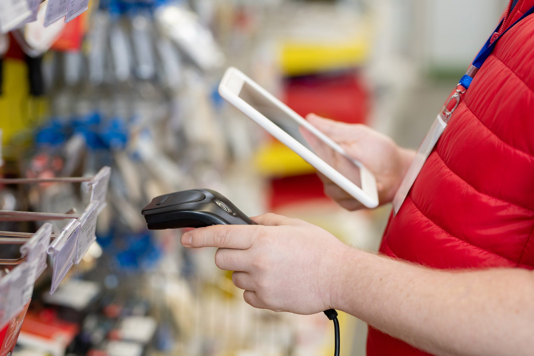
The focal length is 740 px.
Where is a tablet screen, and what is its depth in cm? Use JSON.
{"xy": [300, 133], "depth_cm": 76.7}
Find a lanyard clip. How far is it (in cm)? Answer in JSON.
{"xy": [456, 100], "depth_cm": 68.0}
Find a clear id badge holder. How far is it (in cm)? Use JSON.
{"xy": [428, 145], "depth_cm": 68.7}
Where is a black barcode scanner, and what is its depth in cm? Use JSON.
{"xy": [204, 216], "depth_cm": 60.9}
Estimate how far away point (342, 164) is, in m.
0.77
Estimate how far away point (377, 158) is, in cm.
80.0
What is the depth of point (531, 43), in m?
0.59
